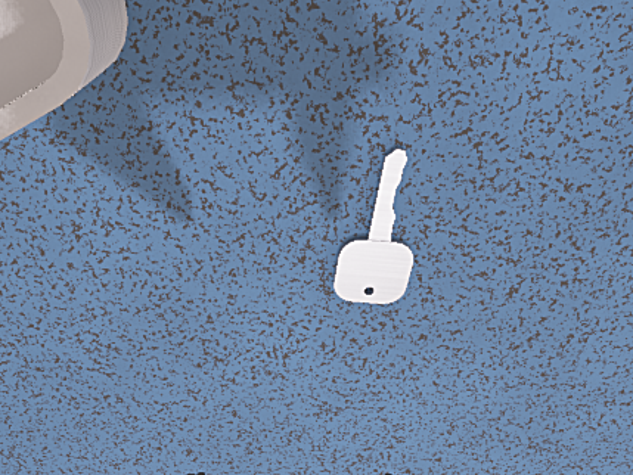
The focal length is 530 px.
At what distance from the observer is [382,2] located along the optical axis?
0.503 ft

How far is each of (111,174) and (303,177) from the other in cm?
6.4

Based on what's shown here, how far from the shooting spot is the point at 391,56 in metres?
0.161

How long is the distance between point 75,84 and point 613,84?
15.3cm

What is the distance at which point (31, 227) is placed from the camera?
0.182m

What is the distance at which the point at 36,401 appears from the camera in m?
0.225

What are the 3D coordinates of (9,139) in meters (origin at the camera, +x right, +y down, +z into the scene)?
(-0.099, -0.031, 0.166)

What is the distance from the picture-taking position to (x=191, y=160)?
0.567 ft

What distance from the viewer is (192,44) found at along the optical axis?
0.156 meters

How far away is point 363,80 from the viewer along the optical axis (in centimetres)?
16.3

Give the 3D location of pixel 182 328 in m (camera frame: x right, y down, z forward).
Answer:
(-0.055, 0.037, 0.207)

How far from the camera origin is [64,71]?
0.408 feet
